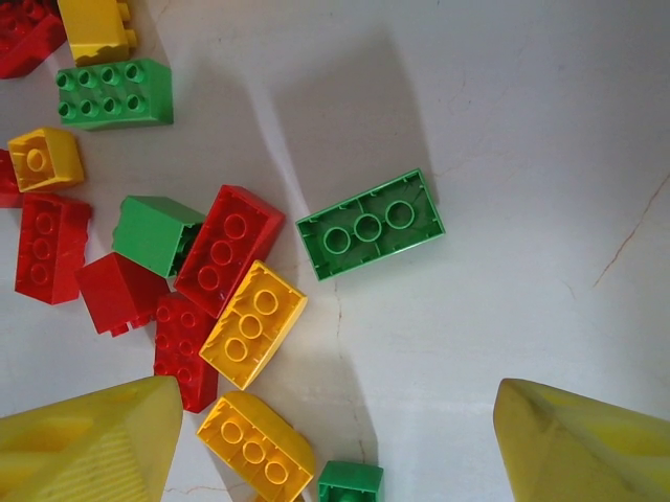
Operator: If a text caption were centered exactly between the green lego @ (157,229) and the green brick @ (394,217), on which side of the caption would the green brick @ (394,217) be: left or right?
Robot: Right
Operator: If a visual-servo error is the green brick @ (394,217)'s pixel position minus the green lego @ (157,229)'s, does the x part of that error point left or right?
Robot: Right
